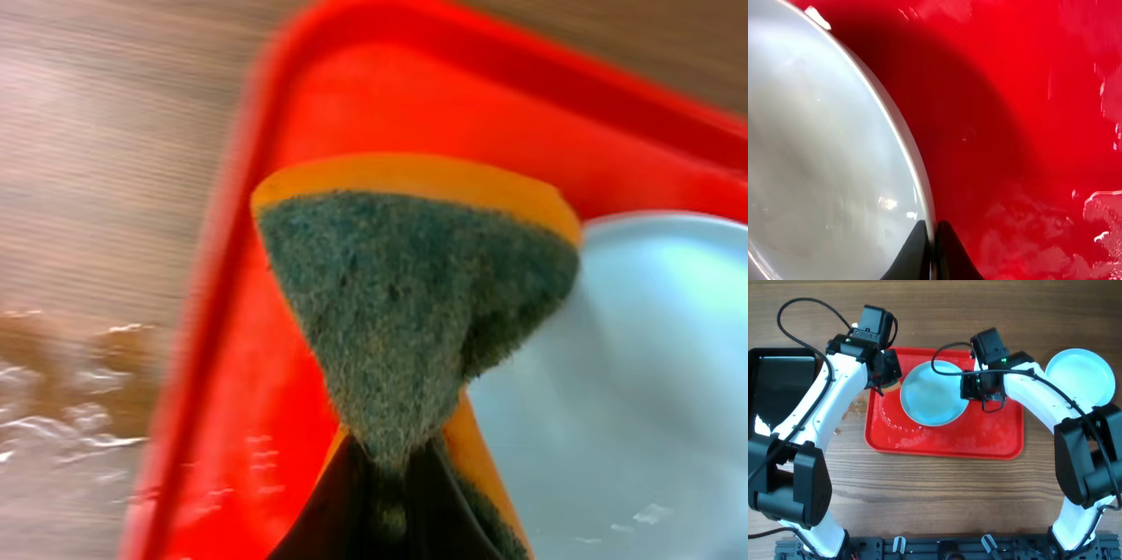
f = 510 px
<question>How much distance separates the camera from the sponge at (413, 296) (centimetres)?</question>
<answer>7.7</answer>
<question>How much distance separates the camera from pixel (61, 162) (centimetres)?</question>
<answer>18.5</answer>
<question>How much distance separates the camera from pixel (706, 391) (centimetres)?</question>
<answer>20.3</answer>
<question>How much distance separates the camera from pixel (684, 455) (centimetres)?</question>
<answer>20.7</answer>
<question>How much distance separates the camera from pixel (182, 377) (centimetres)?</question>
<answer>19.6</answer>
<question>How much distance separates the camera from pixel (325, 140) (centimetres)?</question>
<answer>19.1</answer>
